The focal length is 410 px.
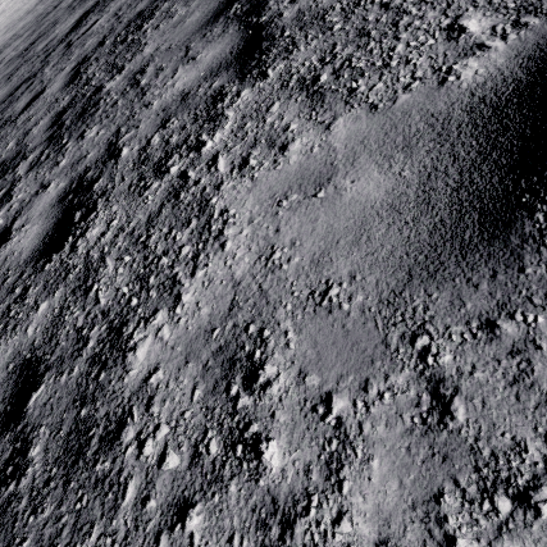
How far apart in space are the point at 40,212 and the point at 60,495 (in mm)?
2627

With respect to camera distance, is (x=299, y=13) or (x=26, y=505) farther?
(x=299, y=13)

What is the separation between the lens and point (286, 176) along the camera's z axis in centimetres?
223

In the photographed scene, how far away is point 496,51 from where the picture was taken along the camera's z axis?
2011mm

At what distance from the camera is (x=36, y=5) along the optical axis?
57.8 feet

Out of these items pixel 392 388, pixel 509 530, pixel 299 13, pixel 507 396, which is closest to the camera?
pixel 509 530

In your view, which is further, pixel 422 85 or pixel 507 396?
pixel 422 85

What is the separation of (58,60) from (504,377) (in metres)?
8.86

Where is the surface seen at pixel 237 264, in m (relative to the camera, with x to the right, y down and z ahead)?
(-0.18, -0.05, 2.03)

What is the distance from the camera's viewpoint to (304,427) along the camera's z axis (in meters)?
1.46

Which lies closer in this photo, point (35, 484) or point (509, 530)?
point (509, 530)

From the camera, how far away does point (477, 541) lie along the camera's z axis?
112 cm

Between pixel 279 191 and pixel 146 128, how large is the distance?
193 centimetres

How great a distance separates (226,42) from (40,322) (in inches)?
117

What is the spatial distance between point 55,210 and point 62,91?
348 cm

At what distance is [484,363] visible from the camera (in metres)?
1.32

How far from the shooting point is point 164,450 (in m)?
1.66

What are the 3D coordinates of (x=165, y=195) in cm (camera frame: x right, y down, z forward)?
(-73, -54, 270)

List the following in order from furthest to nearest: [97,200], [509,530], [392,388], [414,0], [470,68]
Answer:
[97,200]
[414,0]
[470,68]
[392,388]
[509,530]

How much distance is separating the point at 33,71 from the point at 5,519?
8.96 m

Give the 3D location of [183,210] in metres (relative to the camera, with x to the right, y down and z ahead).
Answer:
(-0.56, -0.40, 2.50)

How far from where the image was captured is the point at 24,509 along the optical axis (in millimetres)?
1810

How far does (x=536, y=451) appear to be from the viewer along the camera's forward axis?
1162 mm
